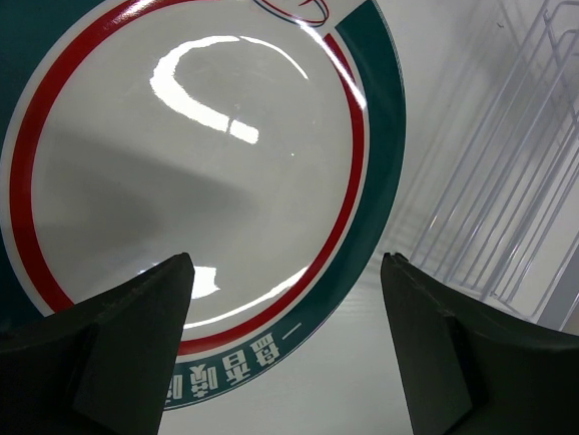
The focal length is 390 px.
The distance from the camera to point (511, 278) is forty-nine centimetres.
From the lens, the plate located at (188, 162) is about sixteen centimetres away.
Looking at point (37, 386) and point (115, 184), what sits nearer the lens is point (37, 386).
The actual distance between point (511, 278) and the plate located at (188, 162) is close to forty-seven centimetres.
